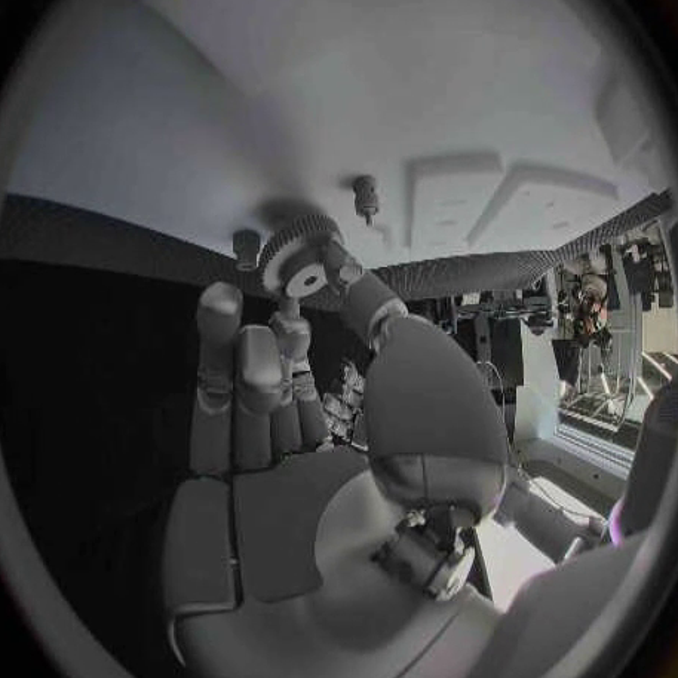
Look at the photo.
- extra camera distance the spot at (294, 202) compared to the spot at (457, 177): 30 mm
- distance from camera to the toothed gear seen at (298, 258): 119 mm
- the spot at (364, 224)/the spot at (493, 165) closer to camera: The spot at (493, 165)
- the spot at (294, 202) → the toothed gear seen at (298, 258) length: 29 mm
